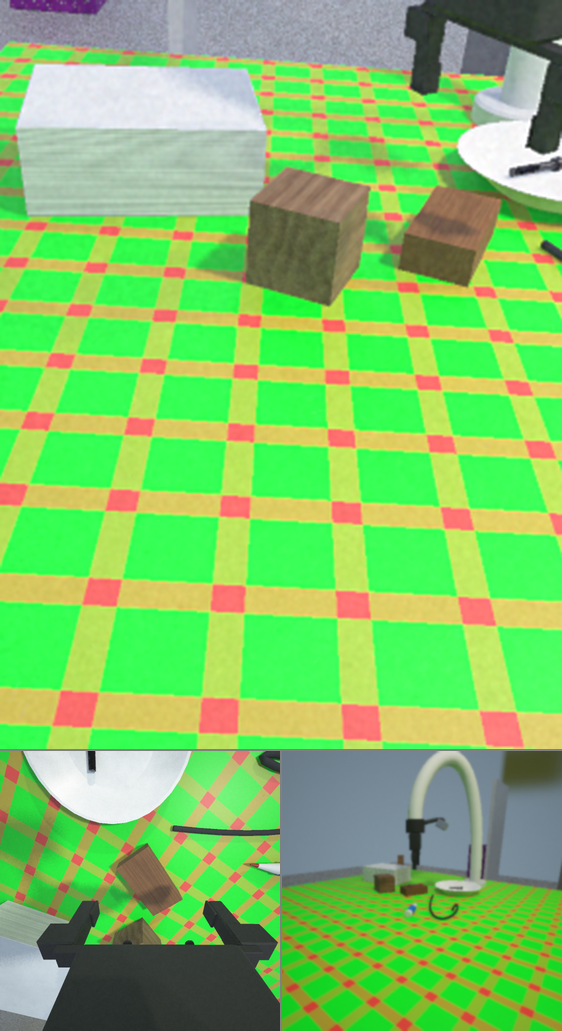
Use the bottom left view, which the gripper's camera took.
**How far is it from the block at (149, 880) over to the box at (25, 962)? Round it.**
20 centimeters.

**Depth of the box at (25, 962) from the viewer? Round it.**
21 centimeters.

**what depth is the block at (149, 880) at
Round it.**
20 centimeters.

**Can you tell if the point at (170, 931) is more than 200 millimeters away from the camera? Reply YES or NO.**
YES.

